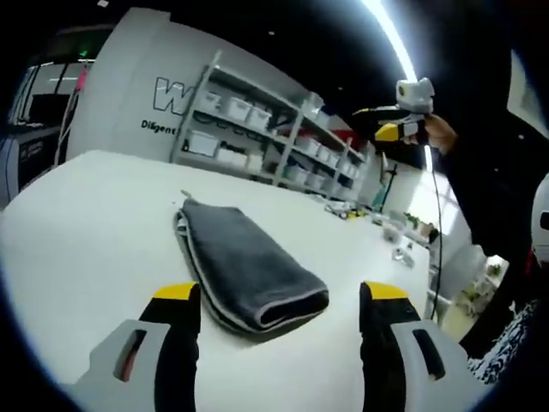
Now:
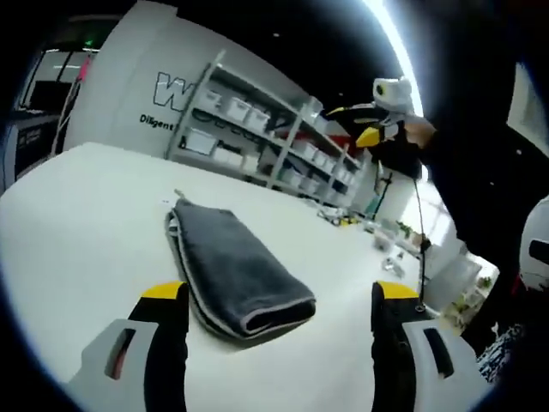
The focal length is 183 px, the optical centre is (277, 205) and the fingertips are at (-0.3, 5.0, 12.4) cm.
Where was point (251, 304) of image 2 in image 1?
[264, 297]
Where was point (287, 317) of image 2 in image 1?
[302, 308]
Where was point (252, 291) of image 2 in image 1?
[265, 284]
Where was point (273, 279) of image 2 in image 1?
[285, 272]
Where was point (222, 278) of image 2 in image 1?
[234, 273]
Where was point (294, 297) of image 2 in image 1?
[307, 289]
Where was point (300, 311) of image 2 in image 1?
[314, 302]
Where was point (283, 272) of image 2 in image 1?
[295, 265]
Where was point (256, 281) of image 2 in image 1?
[269, 274]
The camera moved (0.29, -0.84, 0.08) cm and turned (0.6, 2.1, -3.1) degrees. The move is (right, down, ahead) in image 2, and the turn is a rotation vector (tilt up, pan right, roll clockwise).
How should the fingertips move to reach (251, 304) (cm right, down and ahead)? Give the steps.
Match in image 1: (264, 297)
Lens distortion: too large to triangulate
Estimated depth ≈ 19.2 cm
Right of the camera ≈ -3.1 cm
Down from the camera ≈ 11.8 cm
From the fingertips = (right, down, depth) − fingertips = (-3.1, 11.8, 19.2) − (-0.3, 5.0, 12.4) = (-2.8, 6.8, 6.8) cm
Between the fingers? no
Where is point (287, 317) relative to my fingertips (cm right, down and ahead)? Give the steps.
Match in image 1: (302, 308)
Lens distortion: too large to triangulate
Estimated depth ≈ 20.7 cm
Right of the camera ≈ 1.3 cm
Down from the camera ≈ 14.7 cm
From the fingertips = (right, down, depth) − fingertips = (1.3, 14.7, 20.7) − (-0.3, 5.0, 12.4) = (1.6, 9.7, 8.3) cm
Between the fingers? no
